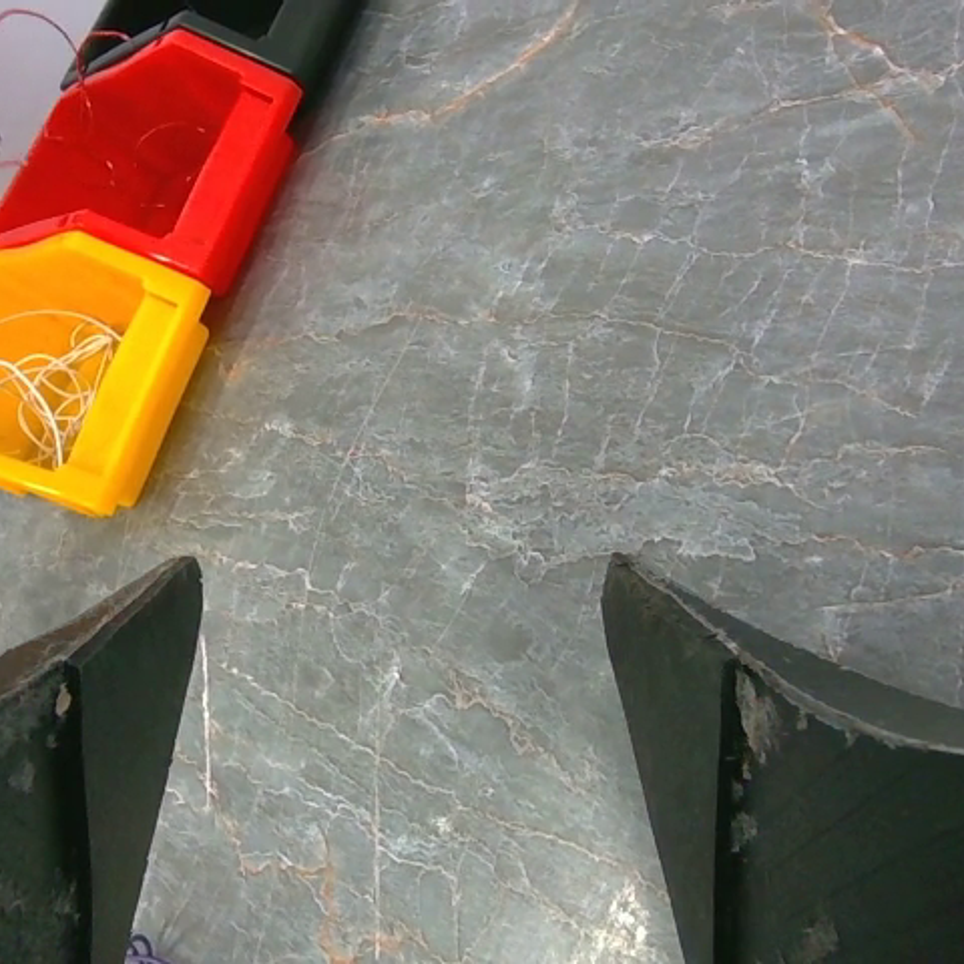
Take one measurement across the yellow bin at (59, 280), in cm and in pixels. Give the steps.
Actual span ≈ 12.2 cm
Edges: (2, 487), (101, 241)
Span in pixels = √((101 − 2)² + (487 − 241)²) = 265 px
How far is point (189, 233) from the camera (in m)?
0.378
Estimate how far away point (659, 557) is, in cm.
21.6
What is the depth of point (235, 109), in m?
0.396
